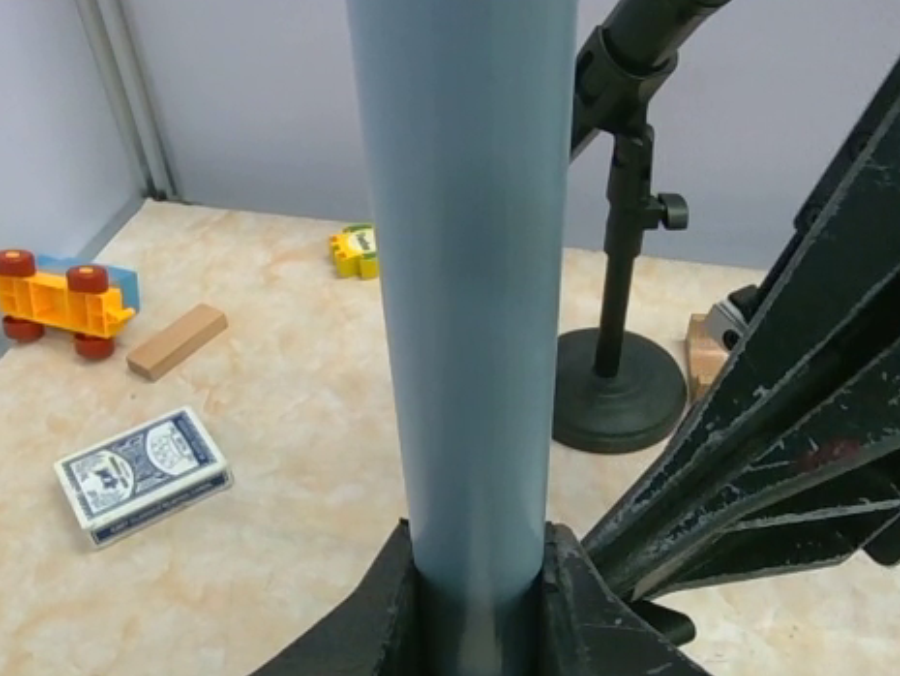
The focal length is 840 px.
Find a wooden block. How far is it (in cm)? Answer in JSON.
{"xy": [179, 339], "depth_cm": 61.1}
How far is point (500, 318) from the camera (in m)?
0.08
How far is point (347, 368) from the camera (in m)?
0.60
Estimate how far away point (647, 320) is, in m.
0.64
